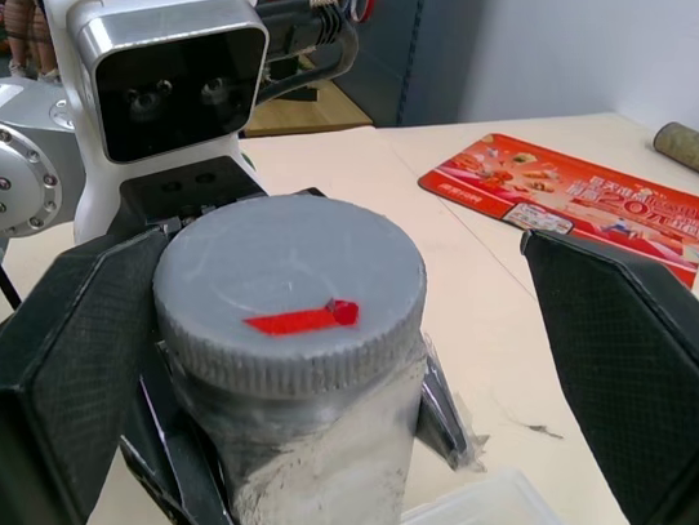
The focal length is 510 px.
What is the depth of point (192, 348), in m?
0.075
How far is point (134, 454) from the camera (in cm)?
9.2
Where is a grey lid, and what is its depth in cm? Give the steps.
Position in the image: (262, 257)
Edges: (155, 296), (424, 296)
Apparent span = 424 - 155 = 269 px
Real span ≈ 4.4 cm
Depth = focal length · real span / apparent span = 510 · 4.4 / 269 = 8.3 cm
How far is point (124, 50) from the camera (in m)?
0.102
